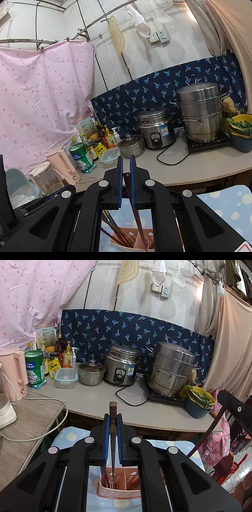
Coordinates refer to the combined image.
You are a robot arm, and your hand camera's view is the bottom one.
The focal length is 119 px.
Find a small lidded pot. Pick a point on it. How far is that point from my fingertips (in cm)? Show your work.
Where the fingertips would meet: at (112, 416), depth ≈ 13.1 cm
Small lidded pot: at (91, 373), depth ≈ 72.8 cm
Forward = object depth - fingertip depth = 72.8 - 13.1 = 59.7 cm
Right of the fingertips ≈ -13.3 cm
Down from the fingertips ≈ -10.9 cm
Distance = √(forward² + right² + down²) = √(59.7² + (-13.3)² + (-10.9)²) = 62.1 cm
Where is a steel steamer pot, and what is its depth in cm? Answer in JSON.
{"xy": [170, 369], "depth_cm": 62.8}
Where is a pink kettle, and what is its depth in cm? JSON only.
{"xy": [15, 372], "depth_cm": 40.2}
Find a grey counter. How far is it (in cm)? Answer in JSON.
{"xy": [97, 399], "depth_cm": 65.5}
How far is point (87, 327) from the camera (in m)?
0.927
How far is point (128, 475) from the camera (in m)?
0.263
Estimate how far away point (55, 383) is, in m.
0.721
